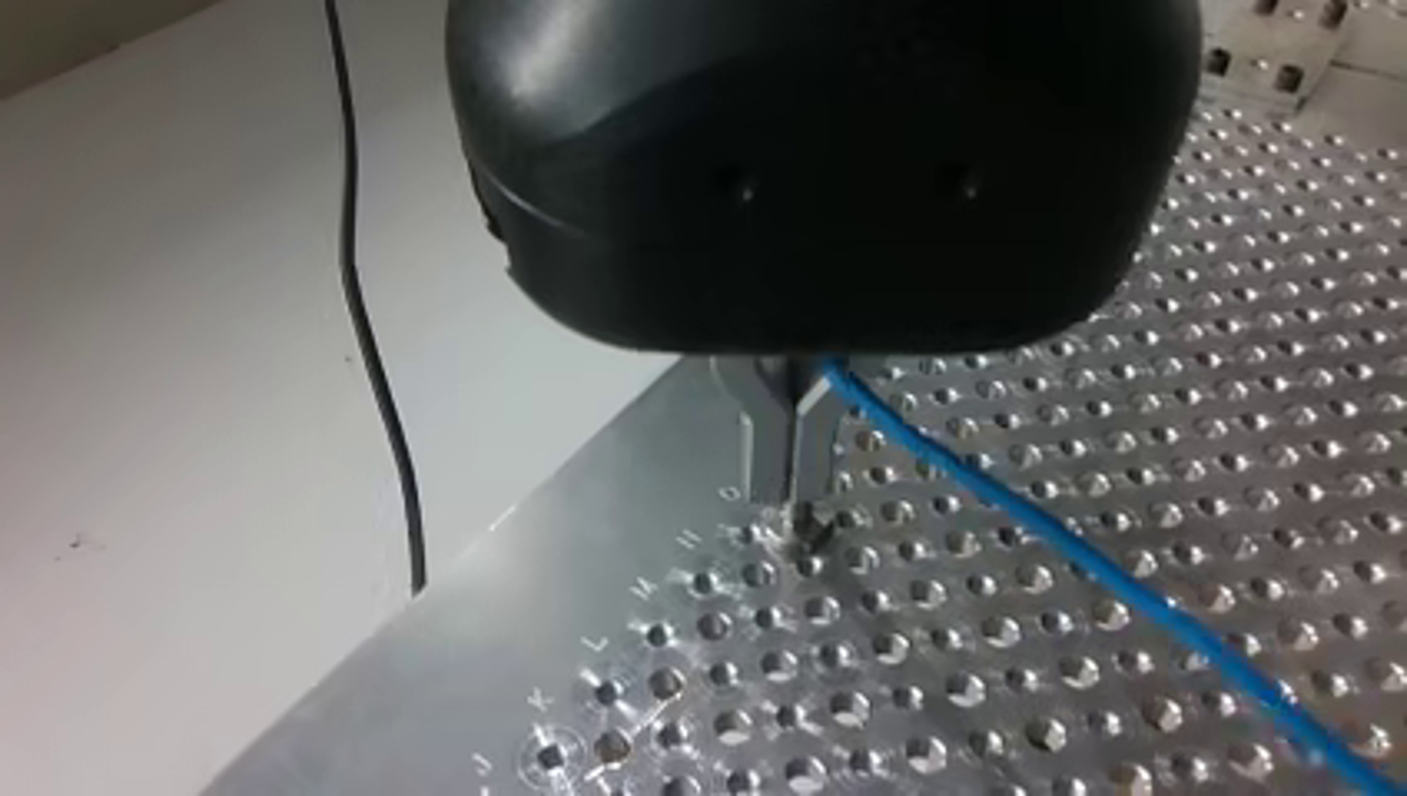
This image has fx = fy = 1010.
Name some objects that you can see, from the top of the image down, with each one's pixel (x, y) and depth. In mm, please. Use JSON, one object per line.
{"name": "metal bracket", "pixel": [1265, 54], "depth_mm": 453}
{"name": "perforated metal plate", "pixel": [1229, 429], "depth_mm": 300}

